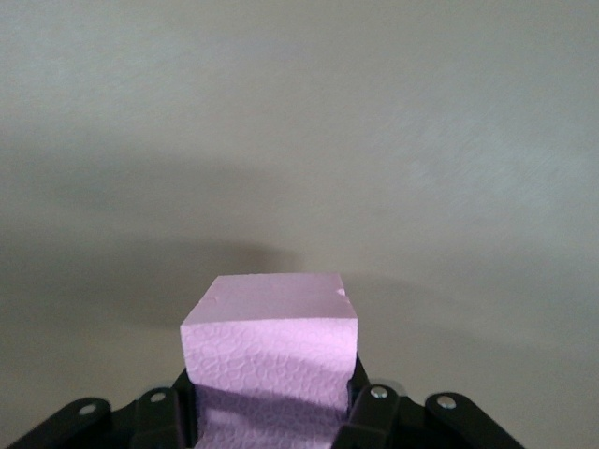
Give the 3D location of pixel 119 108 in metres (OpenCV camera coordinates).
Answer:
(-0.118, -0.076, 0.233)

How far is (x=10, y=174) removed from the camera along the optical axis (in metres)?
0.242

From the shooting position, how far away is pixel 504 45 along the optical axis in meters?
0.220

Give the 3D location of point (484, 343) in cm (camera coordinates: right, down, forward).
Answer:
(12.7, 8.2, 25.0)

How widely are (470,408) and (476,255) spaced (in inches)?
6.20

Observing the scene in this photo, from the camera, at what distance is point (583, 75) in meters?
0.221

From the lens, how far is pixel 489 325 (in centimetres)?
24.8

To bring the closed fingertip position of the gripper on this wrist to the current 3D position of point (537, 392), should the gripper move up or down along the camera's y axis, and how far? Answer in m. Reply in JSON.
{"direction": "down", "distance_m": 0.058}

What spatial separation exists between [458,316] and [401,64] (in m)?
0.171

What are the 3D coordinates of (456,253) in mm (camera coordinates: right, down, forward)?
(103, 19, 241)

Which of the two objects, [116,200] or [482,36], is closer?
[482,36]

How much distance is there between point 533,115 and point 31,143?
0.326m

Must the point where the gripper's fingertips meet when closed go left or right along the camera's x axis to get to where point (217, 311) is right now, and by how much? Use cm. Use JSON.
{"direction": "left", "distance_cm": 1.8}

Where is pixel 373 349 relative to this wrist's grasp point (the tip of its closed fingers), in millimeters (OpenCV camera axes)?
(61, 27, 90)

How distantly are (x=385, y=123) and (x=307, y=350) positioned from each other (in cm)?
16.2

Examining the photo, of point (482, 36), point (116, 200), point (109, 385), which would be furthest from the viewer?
point (109, 385)

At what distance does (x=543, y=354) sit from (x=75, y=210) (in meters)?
0.338

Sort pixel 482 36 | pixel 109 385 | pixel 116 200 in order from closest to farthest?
pixel 482 36 < pixel 116 200 < pixel 109 385

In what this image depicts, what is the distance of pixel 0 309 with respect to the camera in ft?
0.845

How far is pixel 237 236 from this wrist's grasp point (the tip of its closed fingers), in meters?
0.101

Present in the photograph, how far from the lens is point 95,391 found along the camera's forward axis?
0.869ft

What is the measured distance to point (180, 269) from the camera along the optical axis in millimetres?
249

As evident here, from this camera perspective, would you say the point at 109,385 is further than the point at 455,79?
Yes

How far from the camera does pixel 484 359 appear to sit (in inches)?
9.92

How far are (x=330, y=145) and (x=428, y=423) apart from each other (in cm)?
16.9

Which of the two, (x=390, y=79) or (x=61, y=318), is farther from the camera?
(x=61, y=318)

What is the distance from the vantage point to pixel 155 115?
0.233 m
